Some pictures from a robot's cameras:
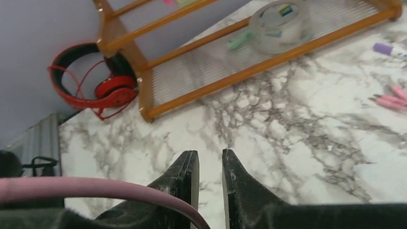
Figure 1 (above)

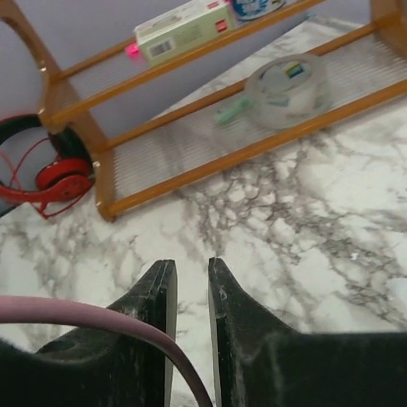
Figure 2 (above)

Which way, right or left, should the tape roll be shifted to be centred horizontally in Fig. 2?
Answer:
left
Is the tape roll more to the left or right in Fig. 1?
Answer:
right
